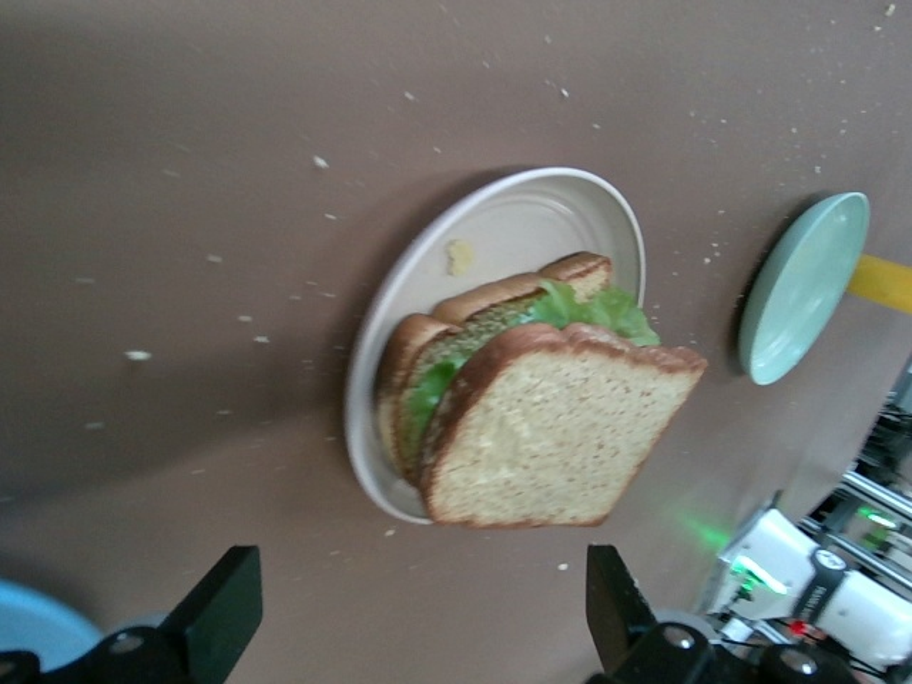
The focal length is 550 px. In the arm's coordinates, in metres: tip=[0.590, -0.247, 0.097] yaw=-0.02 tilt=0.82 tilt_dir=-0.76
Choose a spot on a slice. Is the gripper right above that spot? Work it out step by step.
Slice: pixel (552, 416)
Spot straight below the gripper: (277, 382)
Error right in the picture ≈ 0.093 m
Error up in the picture ≈ -0.022 m
Picture right, in the arm's axes = (cos(yaw), sin(yaw)) = (cos(-0.02), sin(-0.02)) = (1.000, -0.020)
Picture up, in the arm's axes = (-sin(yaw), cos(yaw)) = (0.020, 1.000)
Move = error right × picture right + error up × picture up = 0.093 × (1.000, -0.020) + (-0.022) × (0.020, 1.000) = (0.093, -0.024) m
New position = tip + move = (0.590, -0.247) + (0.093, -0.024) = (0.683, -0.271) m
Distance to move = √(0.093² + (-0.024)²) = 0.096 m
Lined up (within 0.02 m)? 0.096 ≥ 0.02, so no
